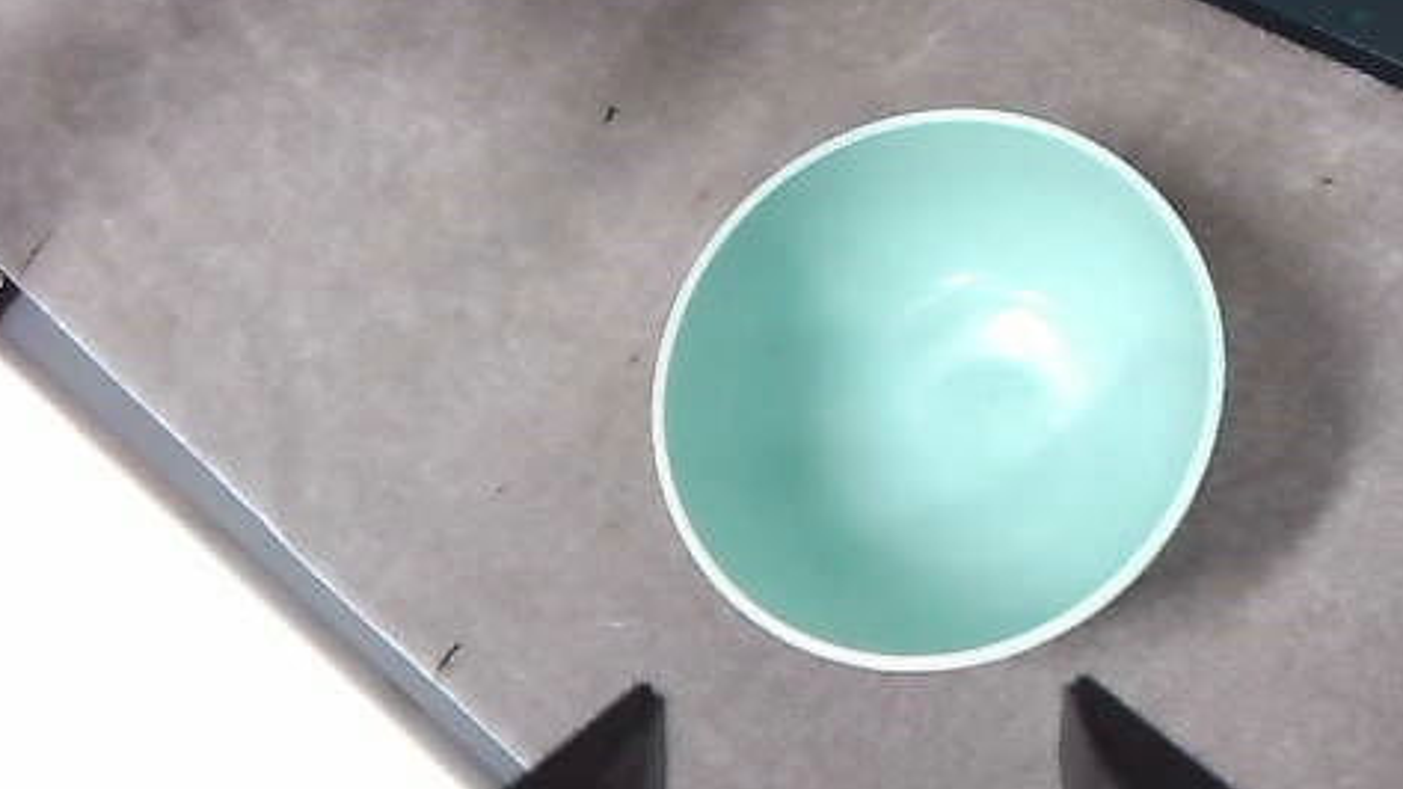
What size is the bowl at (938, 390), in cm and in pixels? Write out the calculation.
True span ≈ 12.4 cm
Opposite edges: (651, 391), (1223, 391)
Span in the image = 1223 - 651 = 572 px
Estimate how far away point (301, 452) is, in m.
0.39
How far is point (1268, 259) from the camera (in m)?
0.32
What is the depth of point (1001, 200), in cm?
31.3
